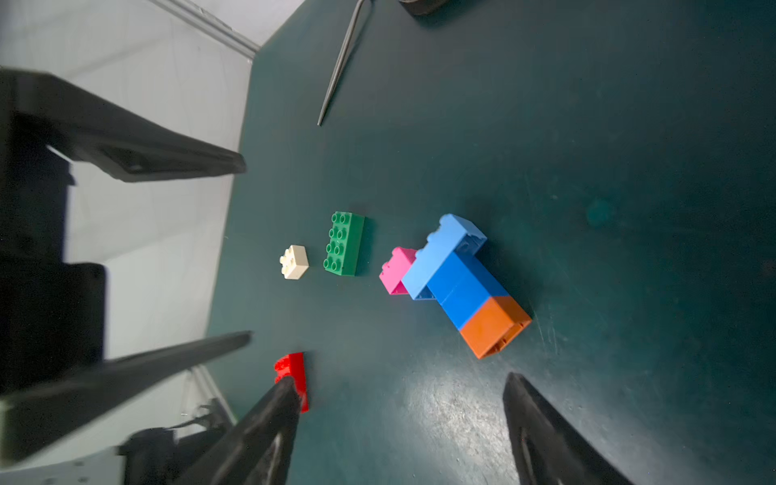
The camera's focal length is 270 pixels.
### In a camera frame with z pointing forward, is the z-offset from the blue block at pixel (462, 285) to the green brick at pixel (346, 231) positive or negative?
Positive

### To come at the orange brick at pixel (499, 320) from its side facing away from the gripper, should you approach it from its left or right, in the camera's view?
Right

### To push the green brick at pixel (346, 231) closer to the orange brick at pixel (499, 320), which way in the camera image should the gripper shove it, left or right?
Right

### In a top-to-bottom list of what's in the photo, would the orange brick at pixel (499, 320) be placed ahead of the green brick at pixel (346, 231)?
No

